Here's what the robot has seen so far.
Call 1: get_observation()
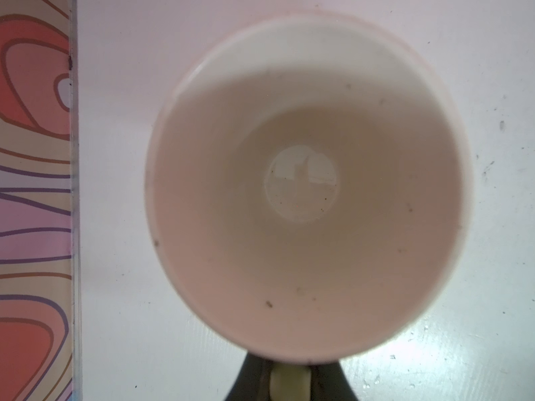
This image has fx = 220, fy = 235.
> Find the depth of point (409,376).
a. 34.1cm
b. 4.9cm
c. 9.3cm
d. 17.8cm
d
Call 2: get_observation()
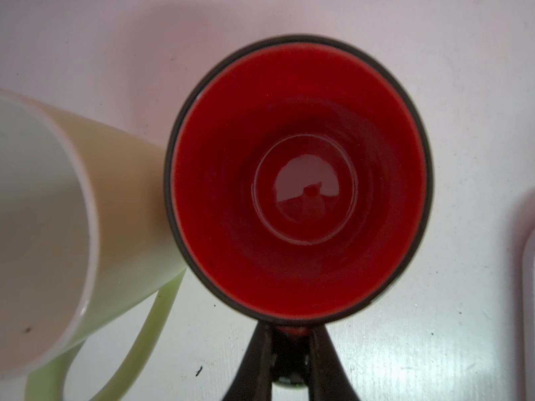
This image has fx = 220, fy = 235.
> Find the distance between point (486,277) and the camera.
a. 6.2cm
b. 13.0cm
b
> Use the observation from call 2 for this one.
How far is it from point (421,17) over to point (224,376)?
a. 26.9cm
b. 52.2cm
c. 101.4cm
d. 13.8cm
a
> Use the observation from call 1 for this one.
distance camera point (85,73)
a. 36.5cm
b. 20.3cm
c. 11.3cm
b
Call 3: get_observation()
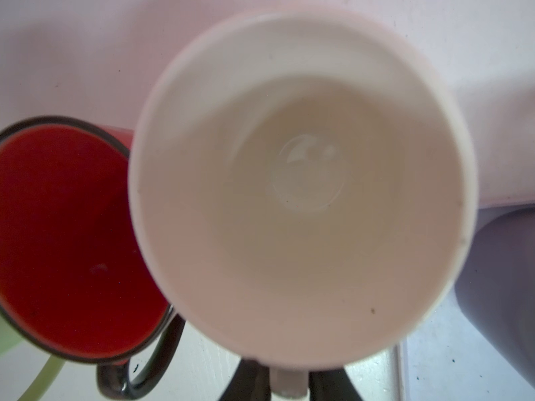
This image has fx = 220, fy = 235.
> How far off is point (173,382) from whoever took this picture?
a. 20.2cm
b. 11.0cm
a
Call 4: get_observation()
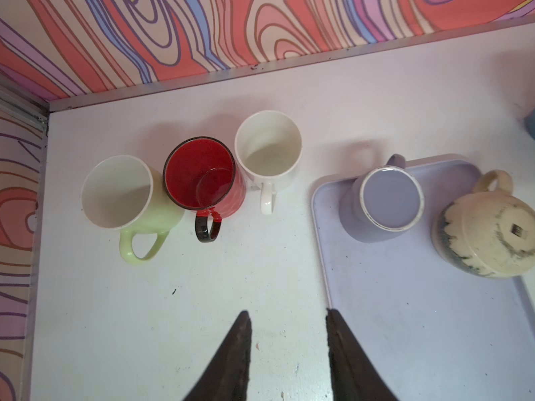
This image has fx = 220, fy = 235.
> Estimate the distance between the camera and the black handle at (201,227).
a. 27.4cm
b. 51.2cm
a
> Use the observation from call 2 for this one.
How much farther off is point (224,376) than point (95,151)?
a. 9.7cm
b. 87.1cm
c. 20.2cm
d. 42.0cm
a
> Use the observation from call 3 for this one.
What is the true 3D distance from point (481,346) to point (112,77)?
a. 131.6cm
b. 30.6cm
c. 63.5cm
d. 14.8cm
b
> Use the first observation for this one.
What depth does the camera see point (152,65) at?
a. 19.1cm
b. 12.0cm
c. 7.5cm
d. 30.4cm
a
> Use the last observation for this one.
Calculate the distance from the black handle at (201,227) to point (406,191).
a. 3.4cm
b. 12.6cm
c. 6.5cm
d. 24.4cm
d
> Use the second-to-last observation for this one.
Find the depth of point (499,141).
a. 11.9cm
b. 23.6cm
a
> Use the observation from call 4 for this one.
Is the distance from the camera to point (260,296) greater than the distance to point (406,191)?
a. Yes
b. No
a
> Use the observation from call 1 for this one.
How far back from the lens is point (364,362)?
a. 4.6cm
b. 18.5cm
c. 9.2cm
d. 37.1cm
b
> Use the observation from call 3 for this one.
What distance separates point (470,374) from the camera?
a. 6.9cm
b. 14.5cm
b
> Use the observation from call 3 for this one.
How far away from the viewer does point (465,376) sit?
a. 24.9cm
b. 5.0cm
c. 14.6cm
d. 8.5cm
c
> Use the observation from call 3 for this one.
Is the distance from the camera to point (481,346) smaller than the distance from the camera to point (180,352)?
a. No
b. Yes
b
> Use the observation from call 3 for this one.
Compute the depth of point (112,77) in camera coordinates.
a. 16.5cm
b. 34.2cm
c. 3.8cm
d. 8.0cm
a
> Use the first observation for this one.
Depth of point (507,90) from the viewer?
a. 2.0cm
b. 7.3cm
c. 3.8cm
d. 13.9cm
d
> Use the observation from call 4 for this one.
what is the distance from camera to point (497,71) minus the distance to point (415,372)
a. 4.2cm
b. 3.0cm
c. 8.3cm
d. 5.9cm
c
